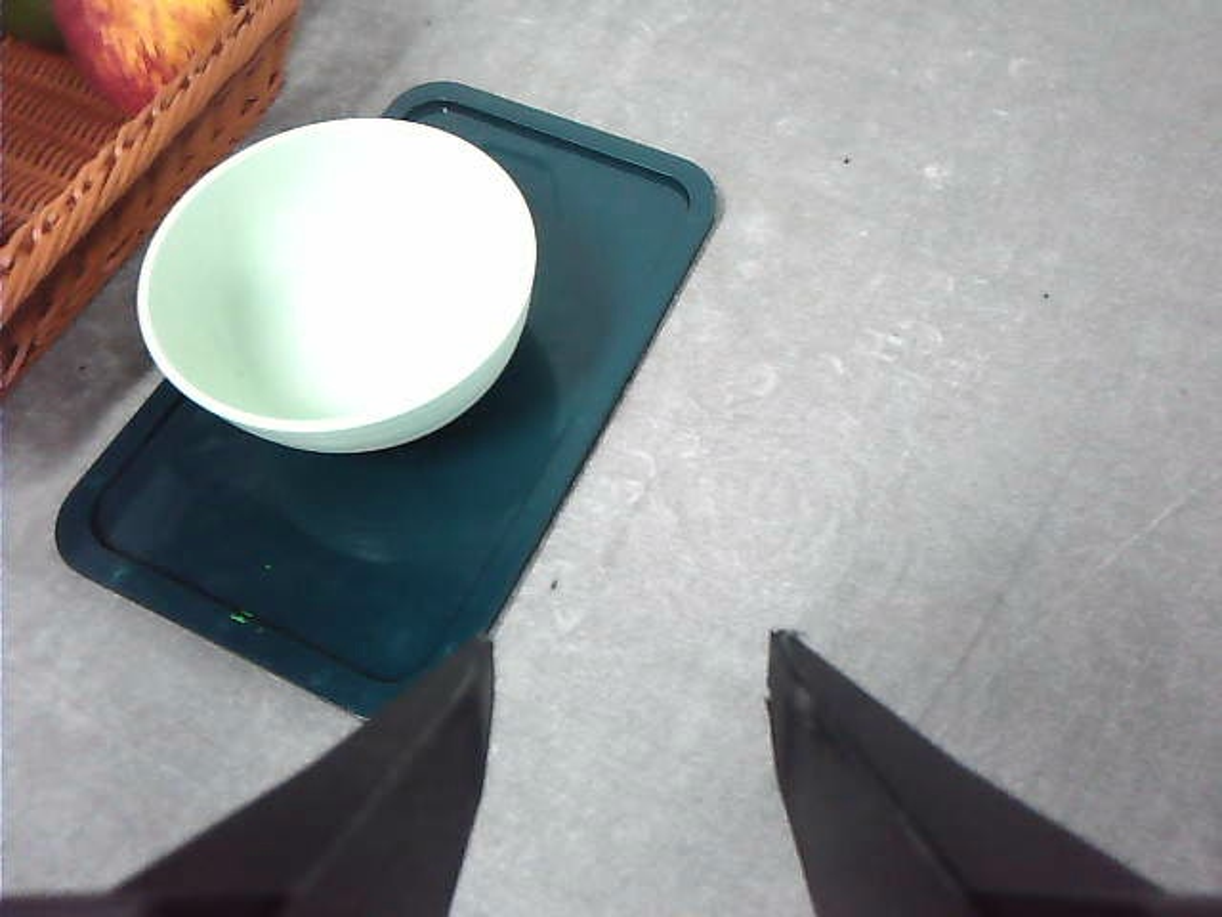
Measured across, the bowl comes to 0.127 m.
The camera depth at the apple is 0.345 m.
The distance separating the bowl at (x=340, y=277) and the apple at (x=132, y=37) is roughly 0.128 m.
